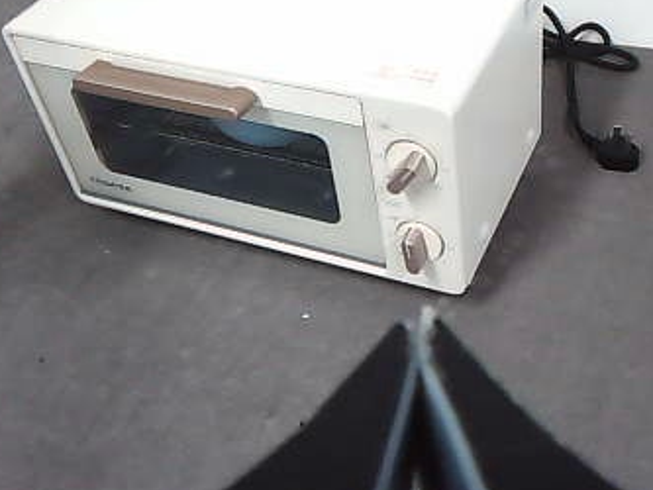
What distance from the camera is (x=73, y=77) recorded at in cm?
67.9

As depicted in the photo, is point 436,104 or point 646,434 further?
point 646,434

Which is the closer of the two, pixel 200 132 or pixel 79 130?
pixel 200 132

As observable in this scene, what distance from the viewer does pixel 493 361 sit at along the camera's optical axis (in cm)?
64.7

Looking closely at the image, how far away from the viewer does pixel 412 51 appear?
58.3 cm

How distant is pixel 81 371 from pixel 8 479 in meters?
0.089

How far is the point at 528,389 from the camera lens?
62.7 cm

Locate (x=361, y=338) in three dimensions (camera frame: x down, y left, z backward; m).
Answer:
(0.071, -0.027, -0.679)

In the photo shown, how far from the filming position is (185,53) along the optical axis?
2.024 ft

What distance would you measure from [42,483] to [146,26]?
1.057 ft

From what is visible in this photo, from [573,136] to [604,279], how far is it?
0.182m

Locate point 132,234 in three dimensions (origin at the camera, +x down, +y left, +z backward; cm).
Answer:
(-1.0, 16.7, -79.5)

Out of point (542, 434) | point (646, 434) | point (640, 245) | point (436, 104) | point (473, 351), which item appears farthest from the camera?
point (640, 245)

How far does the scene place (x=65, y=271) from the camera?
77.4 cm

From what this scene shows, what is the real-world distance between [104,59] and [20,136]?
30.8cm

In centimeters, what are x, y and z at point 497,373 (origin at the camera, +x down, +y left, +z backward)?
(9.3, -12.3, -64.0)

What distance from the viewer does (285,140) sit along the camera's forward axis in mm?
639

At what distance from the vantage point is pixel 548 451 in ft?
0.302

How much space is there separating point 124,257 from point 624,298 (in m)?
0.415

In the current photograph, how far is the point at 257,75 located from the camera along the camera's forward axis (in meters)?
0.590

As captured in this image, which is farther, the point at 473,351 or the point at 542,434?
the point at 473,351

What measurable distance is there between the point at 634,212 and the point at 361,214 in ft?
0.823

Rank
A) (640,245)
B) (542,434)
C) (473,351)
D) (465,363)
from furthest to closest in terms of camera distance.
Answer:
1. (640,245)
2. (473,351)
3. (465,363)
4. (542,434)
